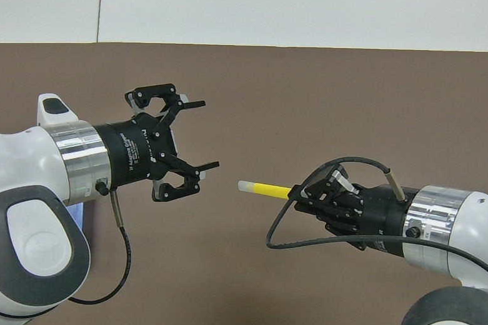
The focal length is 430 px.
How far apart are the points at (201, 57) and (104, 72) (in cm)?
21.2
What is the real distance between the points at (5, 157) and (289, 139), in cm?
58.9
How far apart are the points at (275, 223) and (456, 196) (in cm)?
50.5
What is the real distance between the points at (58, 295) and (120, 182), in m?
0.152
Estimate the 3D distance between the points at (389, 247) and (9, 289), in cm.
36.4
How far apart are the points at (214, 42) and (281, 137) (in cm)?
25.7
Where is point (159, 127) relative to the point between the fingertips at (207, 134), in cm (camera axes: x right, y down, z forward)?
-4.7, 0.5, -7.7
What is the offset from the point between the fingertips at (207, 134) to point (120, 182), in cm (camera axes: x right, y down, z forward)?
-8.3, 7.7, -11.4
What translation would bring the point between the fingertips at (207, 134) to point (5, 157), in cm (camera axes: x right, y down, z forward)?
-15.3, 6.0, -21.4
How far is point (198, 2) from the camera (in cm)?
94.7
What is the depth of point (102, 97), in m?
0.909
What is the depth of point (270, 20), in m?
0.942
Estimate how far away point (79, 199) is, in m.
0.463
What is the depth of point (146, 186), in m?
0.888
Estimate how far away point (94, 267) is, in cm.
85.5
